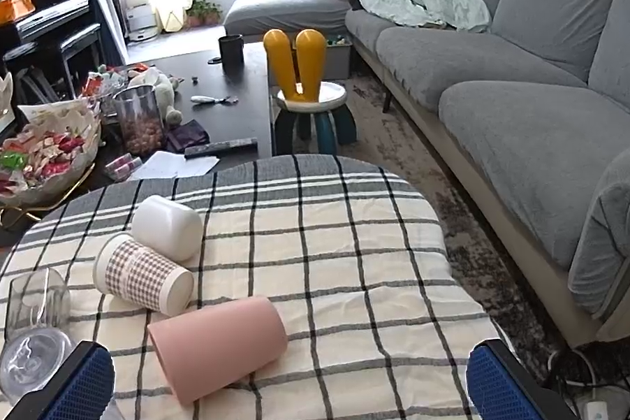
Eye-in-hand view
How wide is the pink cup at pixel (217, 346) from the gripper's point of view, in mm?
approx. 67 millimeters
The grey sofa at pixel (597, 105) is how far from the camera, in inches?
approx. 38.0 inches
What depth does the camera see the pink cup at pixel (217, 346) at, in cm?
approx. 32.5 centimeters
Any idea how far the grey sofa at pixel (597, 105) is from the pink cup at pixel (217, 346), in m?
approx. 1.213 meters
